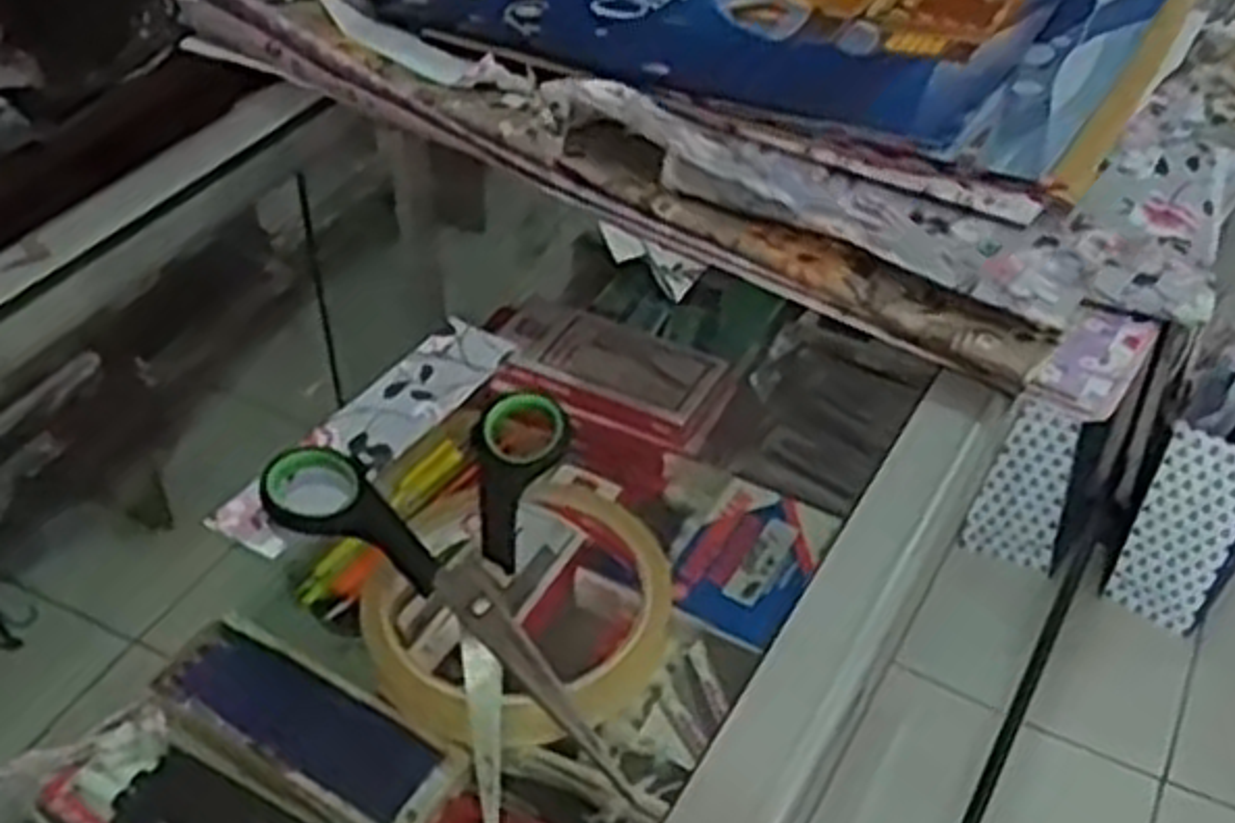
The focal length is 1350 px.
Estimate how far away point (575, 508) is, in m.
0.411
